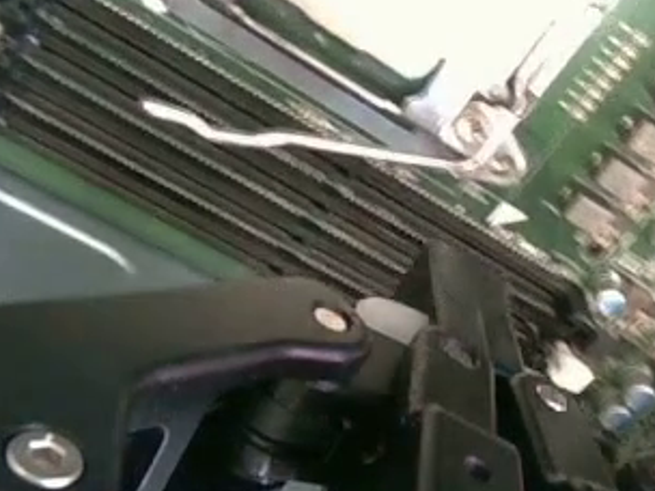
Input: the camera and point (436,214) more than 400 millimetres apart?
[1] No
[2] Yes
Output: 1
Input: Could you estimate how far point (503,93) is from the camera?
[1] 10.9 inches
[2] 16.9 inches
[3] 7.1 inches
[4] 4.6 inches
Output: 3
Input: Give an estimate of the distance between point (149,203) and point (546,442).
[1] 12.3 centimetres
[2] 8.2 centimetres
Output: 1
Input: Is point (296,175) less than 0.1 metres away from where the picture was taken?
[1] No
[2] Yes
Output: 1
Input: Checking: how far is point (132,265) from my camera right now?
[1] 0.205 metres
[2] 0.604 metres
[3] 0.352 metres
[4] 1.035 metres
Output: 1
